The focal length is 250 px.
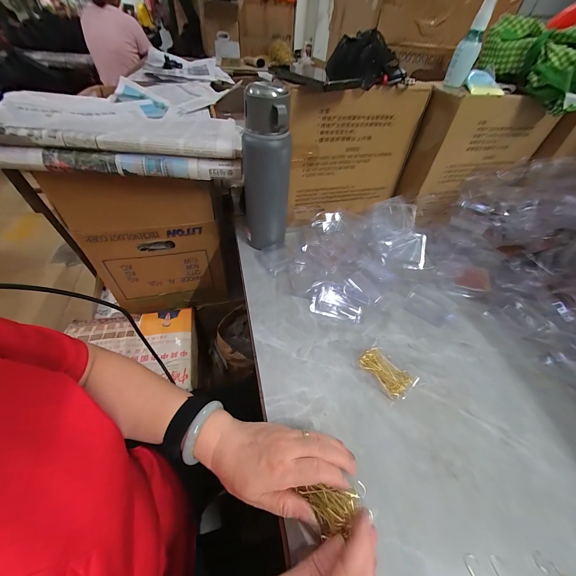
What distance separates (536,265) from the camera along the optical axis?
52.3 cm

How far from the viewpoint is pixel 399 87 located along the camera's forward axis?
0.451 metres

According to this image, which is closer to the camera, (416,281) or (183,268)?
(416,281)

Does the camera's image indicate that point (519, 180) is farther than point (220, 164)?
Yes

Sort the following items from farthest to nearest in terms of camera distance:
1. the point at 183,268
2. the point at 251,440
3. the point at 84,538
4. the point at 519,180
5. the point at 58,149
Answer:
1. the point at 183,268
2. the point at 519,180
3. the point at 58,149
4. the point at 251,440
5. the point at 84,538

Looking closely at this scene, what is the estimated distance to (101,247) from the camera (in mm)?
611

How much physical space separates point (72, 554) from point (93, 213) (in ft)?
1.917

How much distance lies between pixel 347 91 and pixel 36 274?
2.110 meters

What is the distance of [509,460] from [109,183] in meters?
0.790

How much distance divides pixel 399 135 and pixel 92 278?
77.46 inches

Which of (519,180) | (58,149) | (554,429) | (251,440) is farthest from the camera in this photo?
(519,180)

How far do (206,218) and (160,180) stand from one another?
126mm

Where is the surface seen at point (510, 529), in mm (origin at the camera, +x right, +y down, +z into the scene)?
(230, 250, 259)

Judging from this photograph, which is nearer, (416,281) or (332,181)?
(416,281)

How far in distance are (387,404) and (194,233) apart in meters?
0.569

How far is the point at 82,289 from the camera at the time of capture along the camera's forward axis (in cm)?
170.0

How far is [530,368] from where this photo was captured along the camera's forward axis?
391 mm

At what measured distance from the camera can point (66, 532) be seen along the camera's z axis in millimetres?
170

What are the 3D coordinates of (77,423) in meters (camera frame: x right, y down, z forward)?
(-0.169, 0.109, 0.201)

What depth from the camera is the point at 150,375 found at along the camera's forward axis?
0.322 metres

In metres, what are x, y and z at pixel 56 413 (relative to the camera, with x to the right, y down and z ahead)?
(-0.177, 0.096, 0.191)

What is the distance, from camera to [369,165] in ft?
1.804

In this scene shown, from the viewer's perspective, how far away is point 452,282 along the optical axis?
489 millimetres
